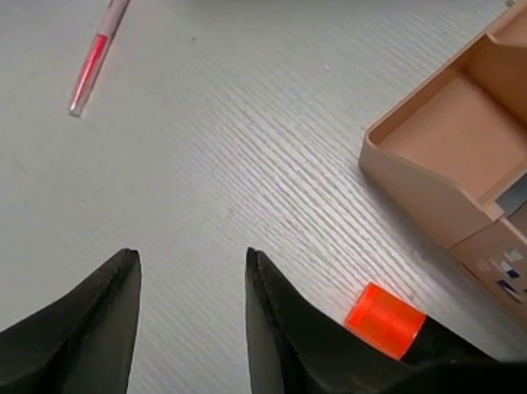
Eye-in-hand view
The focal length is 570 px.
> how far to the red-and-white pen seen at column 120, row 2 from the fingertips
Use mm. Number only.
265
